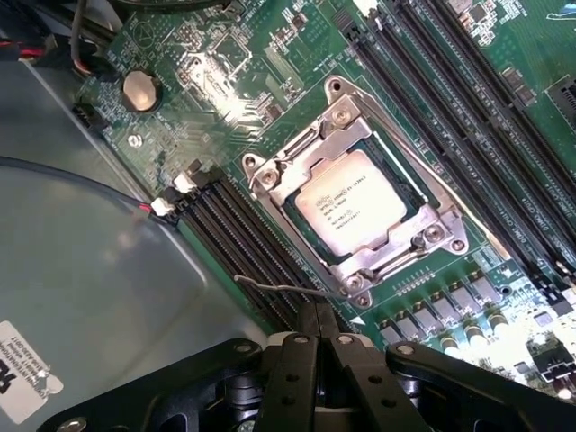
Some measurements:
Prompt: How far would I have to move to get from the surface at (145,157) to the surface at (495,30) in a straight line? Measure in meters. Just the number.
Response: 0.181

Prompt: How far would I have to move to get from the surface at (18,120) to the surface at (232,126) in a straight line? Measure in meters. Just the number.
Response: 0.103

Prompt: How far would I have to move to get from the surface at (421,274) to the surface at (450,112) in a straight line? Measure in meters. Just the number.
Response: 0.079

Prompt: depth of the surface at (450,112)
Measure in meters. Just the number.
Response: 0.151

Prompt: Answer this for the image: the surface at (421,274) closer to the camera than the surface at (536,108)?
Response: nope

